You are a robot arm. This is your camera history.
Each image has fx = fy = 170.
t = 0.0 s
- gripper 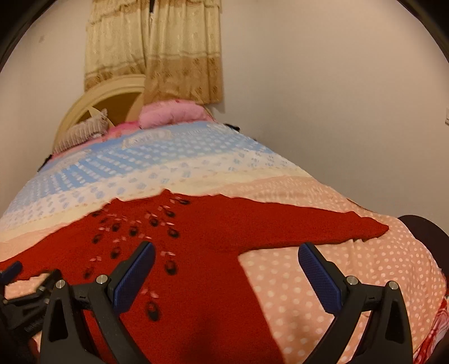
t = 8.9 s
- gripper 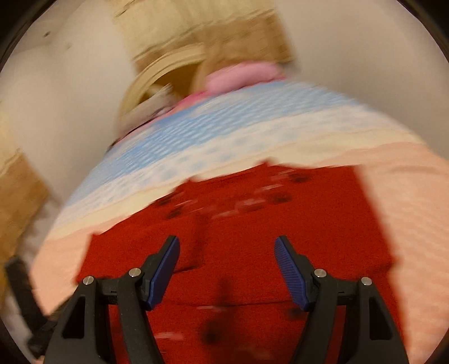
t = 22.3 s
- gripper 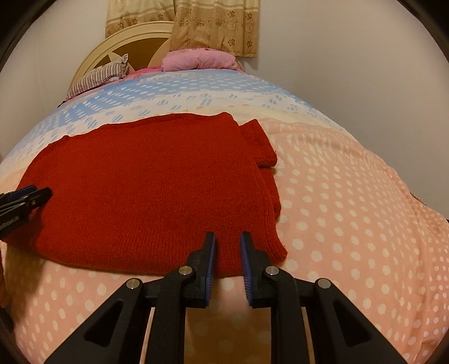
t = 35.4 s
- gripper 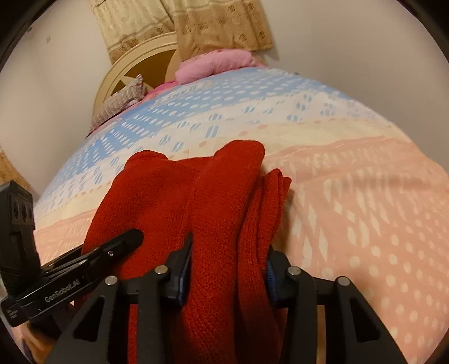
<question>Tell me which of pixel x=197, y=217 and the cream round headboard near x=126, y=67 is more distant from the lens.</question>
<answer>the cream round headboard near x=126, y=67</answer>
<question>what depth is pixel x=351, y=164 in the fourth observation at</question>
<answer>145 millimetres</answer>
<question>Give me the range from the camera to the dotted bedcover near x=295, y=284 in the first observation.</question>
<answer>214 millimetres</answer>
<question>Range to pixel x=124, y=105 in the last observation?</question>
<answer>1035 millimetres</answer>
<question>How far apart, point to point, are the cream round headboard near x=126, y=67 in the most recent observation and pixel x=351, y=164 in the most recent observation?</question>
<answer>1697 millimetres</answer>
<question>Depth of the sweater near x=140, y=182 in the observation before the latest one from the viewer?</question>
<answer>134 millimetres</answer>
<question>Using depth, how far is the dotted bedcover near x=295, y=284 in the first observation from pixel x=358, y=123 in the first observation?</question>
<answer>1087 millimetres</answer>
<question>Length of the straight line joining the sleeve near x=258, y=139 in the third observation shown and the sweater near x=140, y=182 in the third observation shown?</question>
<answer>129 millimetres</answer>
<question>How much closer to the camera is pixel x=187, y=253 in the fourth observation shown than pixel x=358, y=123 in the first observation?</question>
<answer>697 millimetres</answer>
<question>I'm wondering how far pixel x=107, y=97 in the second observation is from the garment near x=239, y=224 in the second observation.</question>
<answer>1936 millimetres</answer>
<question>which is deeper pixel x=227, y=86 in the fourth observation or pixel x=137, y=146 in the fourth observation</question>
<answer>pixel x=227, y=86 in the fourth observation</answer>
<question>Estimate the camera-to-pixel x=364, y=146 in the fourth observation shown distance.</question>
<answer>162 millimetres</answer>
